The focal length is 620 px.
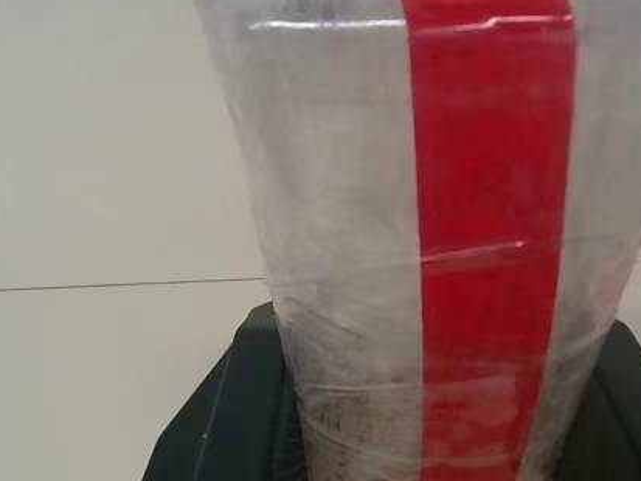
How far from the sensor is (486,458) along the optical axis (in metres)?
0.064

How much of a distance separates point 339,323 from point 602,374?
2.9cm

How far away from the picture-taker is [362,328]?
0.198 ft

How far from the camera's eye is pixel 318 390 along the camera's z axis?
0.066m

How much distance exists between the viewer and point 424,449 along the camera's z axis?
0.064 m

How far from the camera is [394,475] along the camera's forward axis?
6.6cm

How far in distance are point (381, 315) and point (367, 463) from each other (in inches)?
0.74

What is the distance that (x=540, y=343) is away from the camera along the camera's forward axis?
5.9 centimetres

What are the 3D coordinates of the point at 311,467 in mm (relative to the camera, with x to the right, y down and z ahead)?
(-1, 27, 71)

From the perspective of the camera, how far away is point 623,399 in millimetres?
60

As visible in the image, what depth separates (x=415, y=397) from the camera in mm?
61

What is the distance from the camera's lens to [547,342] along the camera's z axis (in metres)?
0.059

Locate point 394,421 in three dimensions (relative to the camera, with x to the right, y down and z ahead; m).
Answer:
(0.008, 0.019, 0.063)

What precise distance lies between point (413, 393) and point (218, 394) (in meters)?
0.021

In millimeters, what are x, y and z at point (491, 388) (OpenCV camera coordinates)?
(17, 15, 60)
